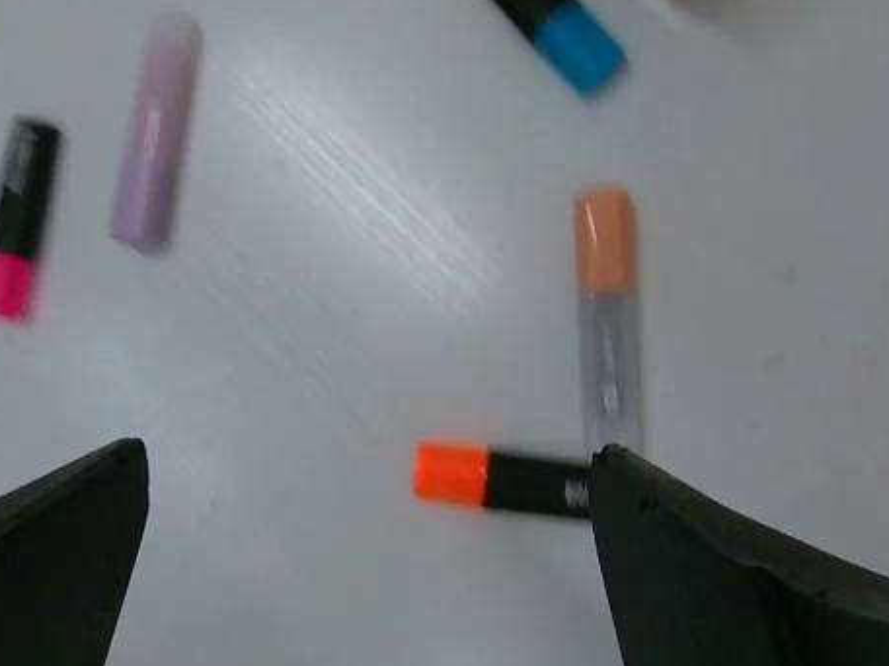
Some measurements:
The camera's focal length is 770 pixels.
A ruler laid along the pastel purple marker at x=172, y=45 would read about 0.123 m.
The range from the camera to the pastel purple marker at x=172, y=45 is 0.390 m.
